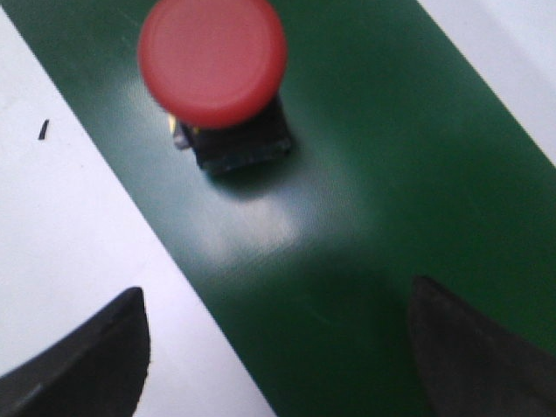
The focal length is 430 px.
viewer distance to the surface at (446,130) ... 0.18m
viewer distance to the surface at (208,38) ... 0.10m
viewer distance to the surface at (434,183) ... 0.18m
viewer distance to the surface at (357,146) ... 0.18m
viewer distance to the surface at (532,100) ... 0.26m
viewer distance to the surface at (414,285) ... 0.11m
